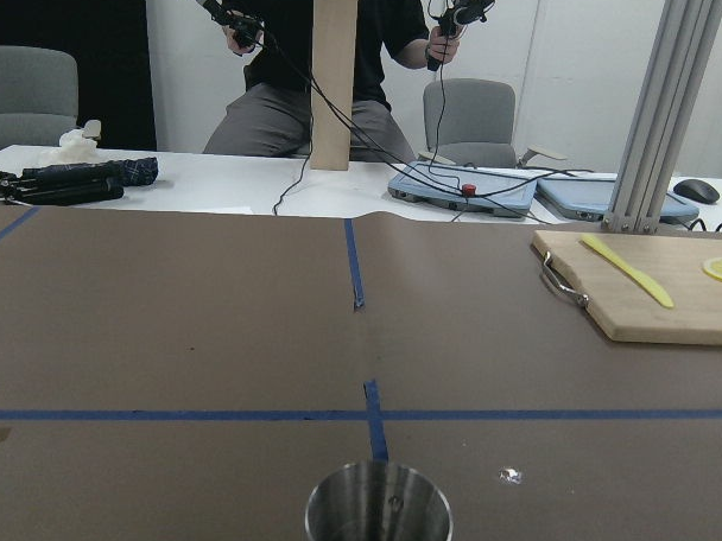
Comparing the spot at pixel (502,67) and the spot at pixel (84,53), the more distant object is the spot at pixel (502,67).
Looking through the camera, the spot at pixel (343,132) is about 1.30 m away.
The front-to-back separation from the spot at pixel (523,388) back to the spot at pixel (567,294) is 0.14 m.
